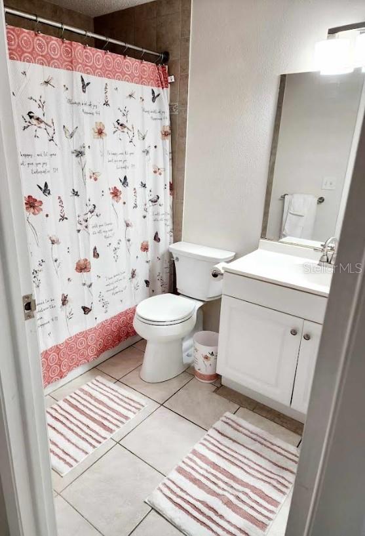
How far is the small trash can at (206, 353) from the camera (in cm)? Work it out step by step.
Edge pixels: (206, 330), (204, 382)
True size ≈ 33.0 cm
Size in the image = sqrt((206 - 204)^2 + (382 - 330)^2) = 52 px
Focal length ≈ 350 px
Distance from the camera = focal length * true size / size in the image = 350 * 33.0 / 52 = 222.1 cm
